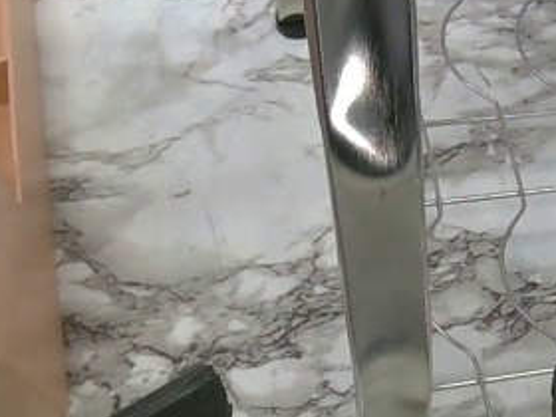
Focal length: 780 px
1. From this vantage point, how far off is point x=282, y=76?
43.3 centimetres.
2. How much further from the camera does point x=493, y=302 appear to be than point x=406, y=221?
19.0 centimetres.
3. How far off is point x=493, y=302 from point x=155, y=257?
16.1 centimetres.
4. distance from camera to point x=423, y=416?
20.8 centimetres.
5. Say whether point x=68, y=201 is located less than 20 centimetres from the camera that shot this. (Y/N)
N.
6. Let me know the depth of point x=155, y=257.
38.4 centimetres.
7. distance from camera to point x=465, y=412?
33.3 centimetres.
